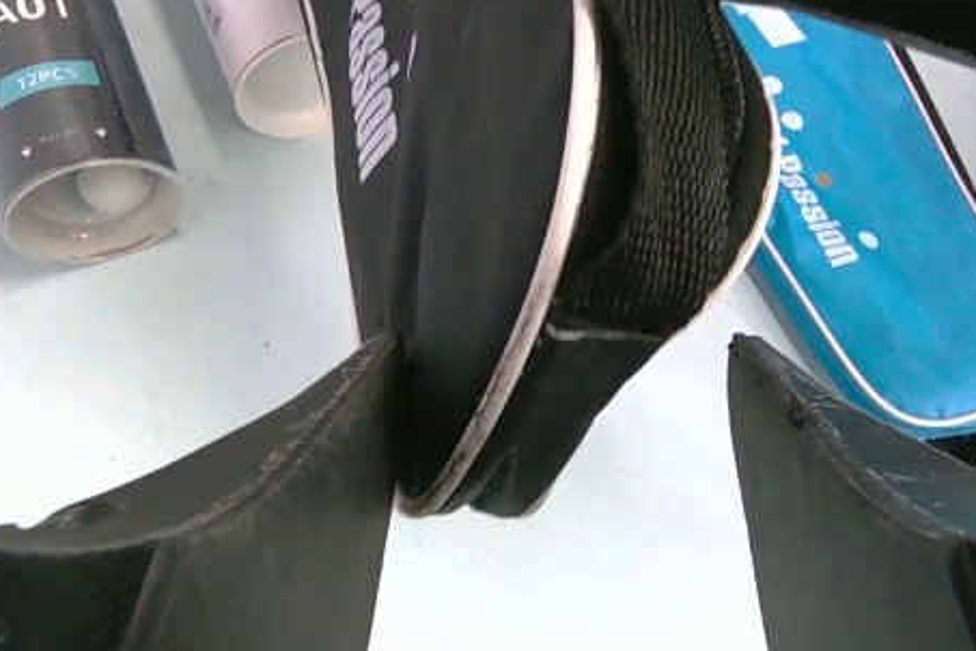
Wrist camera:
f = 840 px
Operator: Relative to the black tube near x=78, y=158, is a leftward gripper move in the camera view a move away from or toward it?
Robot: toward
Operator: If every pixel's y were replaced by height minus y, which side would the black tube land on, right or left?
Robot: left
